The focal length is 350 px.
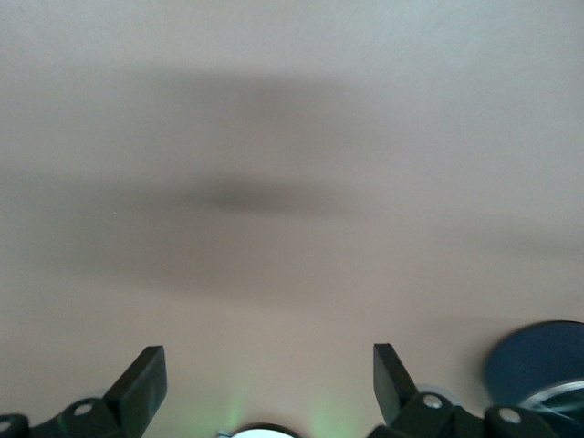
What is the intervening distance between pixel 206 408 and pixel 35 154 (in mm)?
436

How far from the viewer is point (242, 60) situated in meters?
0.327

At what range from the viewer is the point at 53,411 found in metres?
0.614

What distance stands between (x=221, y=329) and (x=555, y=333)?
0.401m

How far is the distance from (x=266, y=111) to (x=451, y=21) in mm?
178

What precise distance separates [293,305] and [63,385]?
1.431ft

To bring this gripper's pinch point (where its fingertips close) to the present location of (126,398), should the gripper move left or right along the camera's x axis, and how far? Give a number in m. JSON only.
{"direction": "left", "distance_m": 0.044}

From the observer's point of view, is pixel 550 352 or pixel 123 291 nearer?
pixel 550 352

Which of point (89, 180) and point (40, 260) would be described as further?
point (40, 260)

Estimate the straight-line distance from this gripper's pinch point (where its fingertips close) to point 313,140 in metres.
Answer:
0.235

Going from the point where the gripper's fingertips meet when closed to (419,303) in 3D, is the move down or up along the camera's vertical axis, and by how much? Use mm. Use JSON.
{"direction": "down", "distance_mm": 39}

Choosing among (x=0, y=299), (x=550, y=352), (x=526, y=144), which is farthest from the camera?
(x=0, y=299)

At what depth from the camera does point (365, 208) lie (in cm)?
37.5

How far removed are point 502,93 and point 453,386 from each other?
0.375 m

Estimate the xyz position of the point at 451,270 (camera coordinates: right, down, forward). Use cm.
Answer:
(17.6, 5.6, 39.5)

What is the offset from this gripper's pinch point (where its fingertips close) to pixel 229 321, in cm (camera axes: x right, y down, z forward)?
(-7.5, 7.5, 30.5)

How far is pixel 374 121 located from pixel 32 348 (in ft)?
1.969

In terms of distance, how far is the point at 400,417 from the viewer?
0.098 m

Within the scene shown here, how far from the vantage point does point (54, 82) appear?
357 mm

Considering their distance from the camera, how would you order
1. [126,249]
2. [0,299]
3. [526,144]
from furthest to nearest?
[0,299], [126,249], [526,144]

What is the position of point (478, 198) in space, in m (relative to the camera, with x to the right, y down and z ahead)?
(0.187, -0.022, 0.357)

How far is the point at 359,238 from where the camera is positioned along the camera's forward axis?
39.2cm

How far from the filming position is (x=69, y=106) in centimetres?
36.6

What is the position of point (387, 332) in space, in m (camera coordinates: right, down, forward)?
(0.118, 0.142, 0.445)

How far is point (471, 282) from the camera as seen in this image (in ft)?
1.305

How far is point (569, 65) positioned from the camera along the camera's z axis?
0.970 ft

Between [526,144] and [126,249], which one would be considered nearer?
[526,144]
